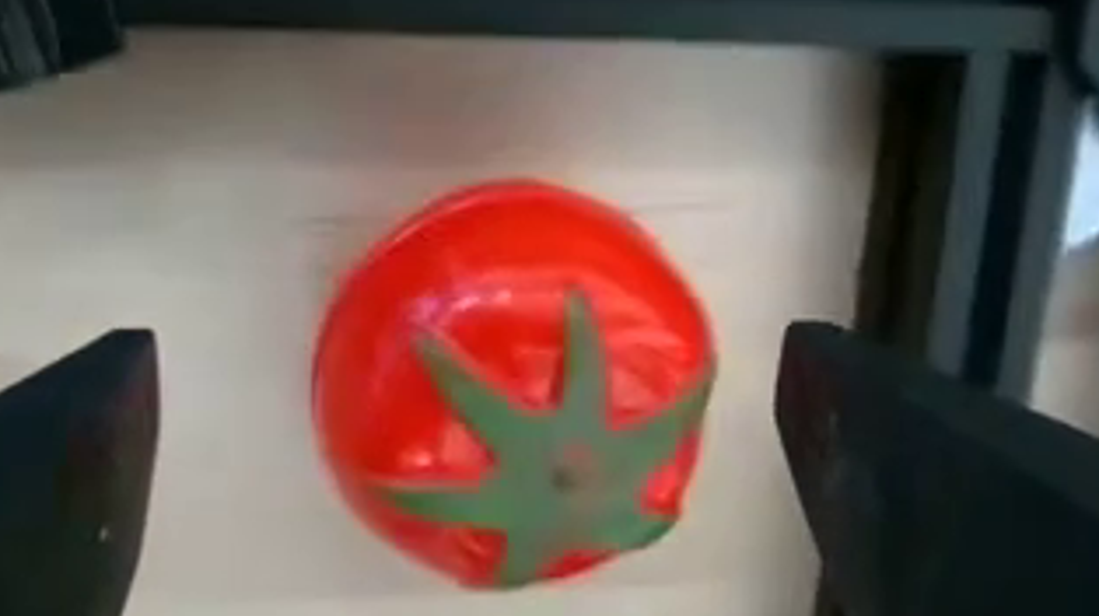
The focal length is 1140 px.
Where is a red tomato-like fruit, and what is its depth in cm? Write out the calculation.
Position in the image: (516, 344)
Endpoints: (514, 183), (514, 586)
Size in the image = 586 − 183 = 403 px
True size ≈ 5.2 cm
Distance = focal length × true size ÷ size in the image = 1140 × 5.2 ÷ 403 = 14.7 cm
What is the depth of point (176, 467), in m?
0.182
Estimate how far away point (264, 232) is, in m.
0.175
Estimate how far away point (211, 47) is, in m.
0.168
